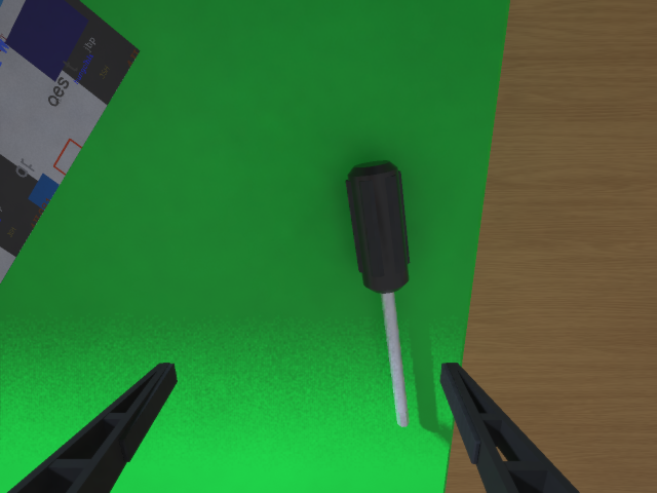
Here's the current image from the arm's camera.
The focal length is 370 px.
> Tell me how far it is between the screwdriver at (382, 252) and the spot at (293, 192). Measure in m. Return JSON.
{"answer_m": 0.050}
> closer to camera: the screwdriver at (382, 252) or the spot at (602, 263)? Return JSON.
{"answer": "screwdriver at (382, 252)"}
> Camera distance of the spot at (195, 92)? Measure in m. Return JSON.
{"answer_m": 0.160}
